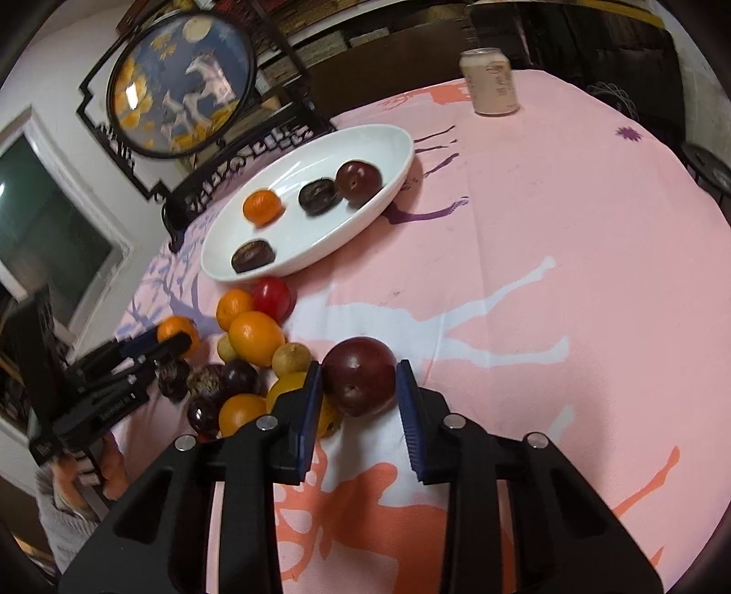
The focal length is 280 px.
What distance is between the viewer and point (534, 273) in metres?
0.14

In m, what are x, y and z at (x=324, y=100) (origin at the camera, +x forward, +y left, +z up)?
(0.956, 0.156, 0.825)

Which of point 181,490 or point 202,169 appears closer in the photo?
point 181,490

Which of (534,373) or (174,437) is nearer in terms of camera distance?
(534,373)

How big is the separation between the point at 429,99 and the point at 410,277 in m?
0.40

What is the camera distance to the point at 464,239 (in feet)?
0.57

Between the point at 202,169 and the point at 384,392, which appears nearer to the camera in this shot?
the point at 384,392

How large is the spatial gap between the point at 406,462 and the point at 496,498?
2.93 inches

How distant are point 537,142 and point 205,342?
0.38 meters

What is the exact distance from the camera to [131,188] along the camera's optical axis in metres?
0.96

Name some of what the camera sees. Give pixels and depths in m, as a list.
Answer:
- dark red plum (359, 375): 0.111 m

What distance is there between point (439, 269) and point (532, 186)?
0.350ft

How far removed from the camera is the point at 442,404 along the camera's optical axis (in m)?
0.09

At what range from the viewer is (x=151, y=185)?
1.06 meters

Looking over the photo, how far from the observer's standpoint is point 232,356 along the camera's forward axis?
0.601 feet

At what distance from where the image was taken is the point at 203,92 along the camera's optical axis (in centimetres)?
33.5

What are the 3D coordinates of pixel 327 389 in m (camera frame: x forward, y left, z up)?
(0.120, 0.015, -0.040)

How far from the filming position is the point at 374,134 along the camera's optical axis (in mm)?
291
